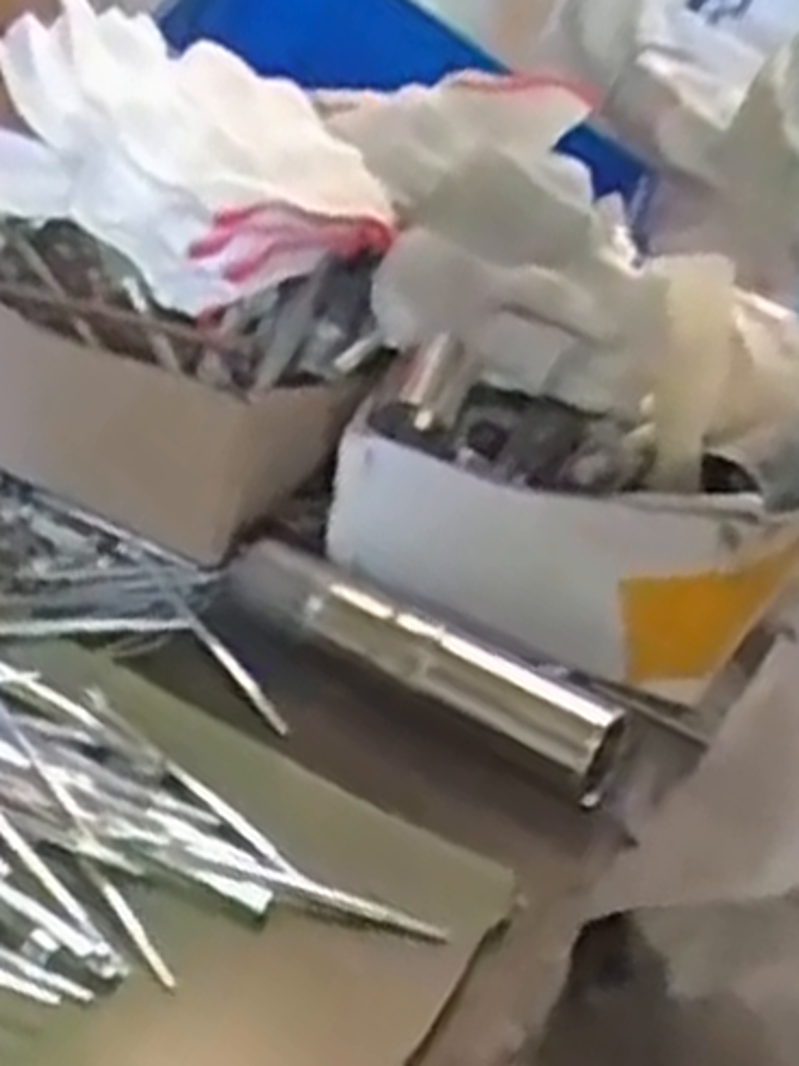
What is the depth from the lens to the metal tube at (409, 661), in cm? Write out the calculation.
Edges: (244, 548), (614, 760)
True size across the view ~ 12.5 cm
Apparent size = sqrt((614 - 244)**2 + (760 - 548)**2) = 426 px
Focal length ~ 1670 px
Distance from the camera = focal length * true size / apparent size = 1670 * 12.5 / 426 = 49.0 cm
